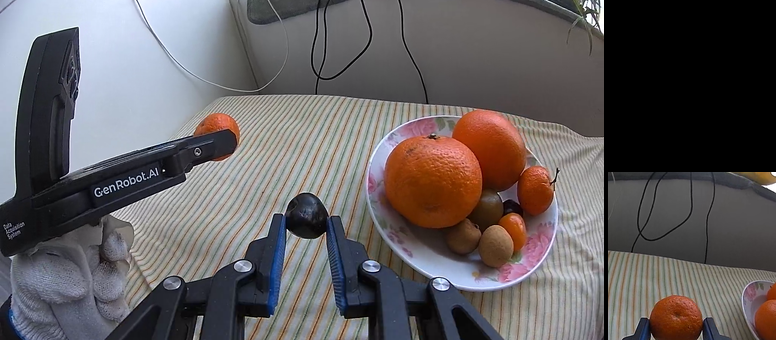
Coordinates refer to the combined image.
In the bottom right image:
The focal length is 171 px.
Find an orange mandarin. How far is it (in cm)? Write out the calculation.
Location: (676, 321)
Endpoints: (649, 322), (702, 322)
Size in pixels = 702 - 649 = 53 px
Real size ~ 3.5 cm
Depth = focal length * real size / size in pixels = 171 * 3.5 / 53 = 11.3 cm
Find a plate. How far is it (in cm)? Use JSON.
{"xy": [749, 296], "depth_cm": 25.6}
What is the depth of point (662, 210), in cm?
39.2
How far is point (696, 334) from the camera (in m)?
0.109
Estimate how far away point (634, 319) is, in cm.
20.9
